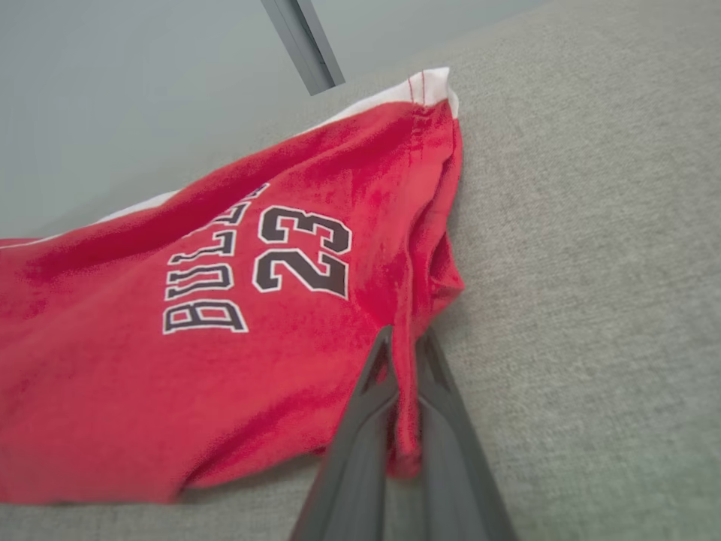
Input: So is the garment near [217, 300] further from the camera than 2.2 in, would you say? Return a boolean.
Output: true
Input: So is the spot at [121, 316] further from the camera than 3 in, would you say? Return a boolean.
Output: true
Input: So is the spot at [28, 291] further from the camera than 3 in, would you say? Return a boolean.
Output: true
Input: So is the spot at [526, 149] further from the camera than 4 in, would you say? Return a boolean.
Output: true
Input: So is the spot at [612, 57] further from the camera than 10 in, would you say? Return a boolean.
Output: false
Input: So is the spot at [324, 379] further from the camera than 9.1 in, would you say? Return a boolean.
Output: false
